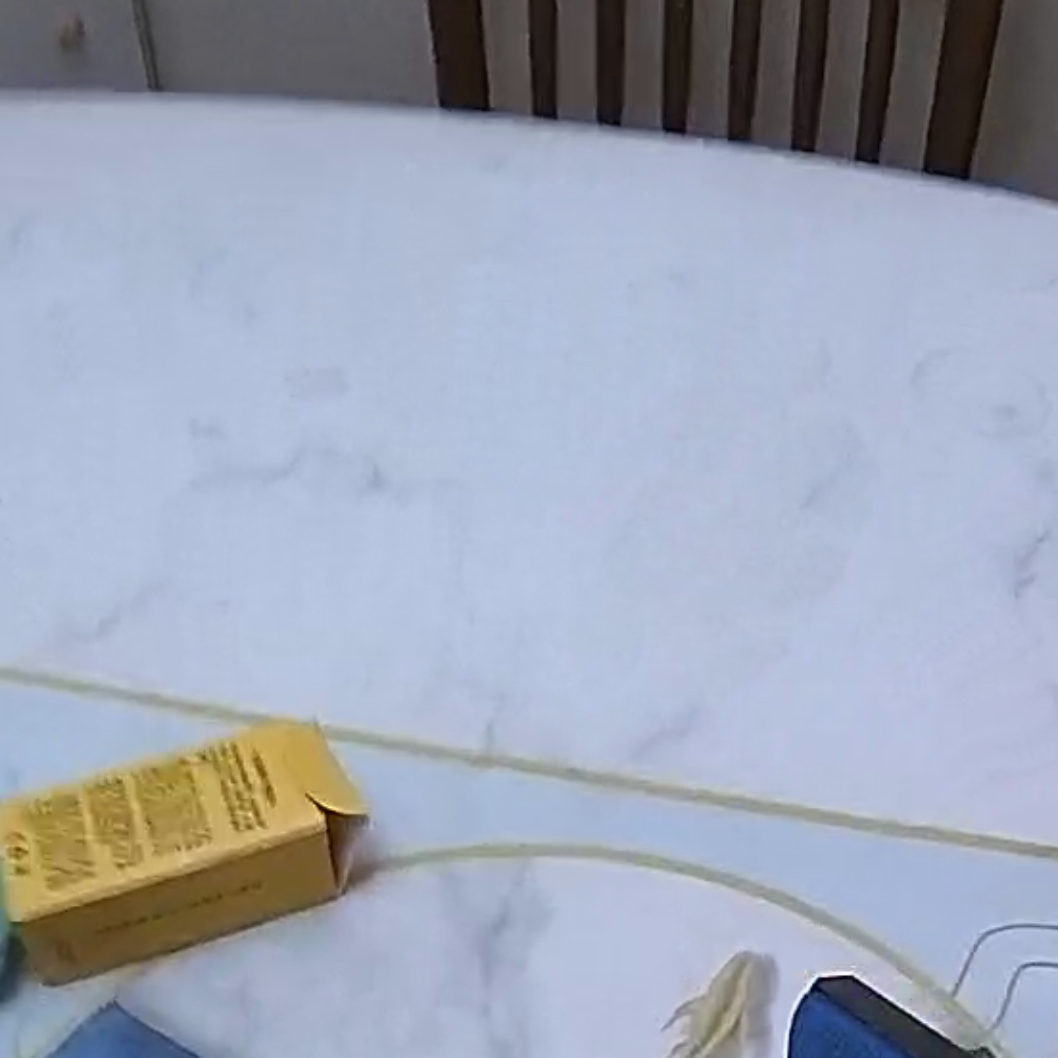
To tow the yellow carton at <129, 865> closer to the centre of the photo, which side of it should the rope be tied to, right or left?
right

If you cut the picture in two and binned the half without the yellow carton at <129, 865>, which half, right or left, did you bin?
right

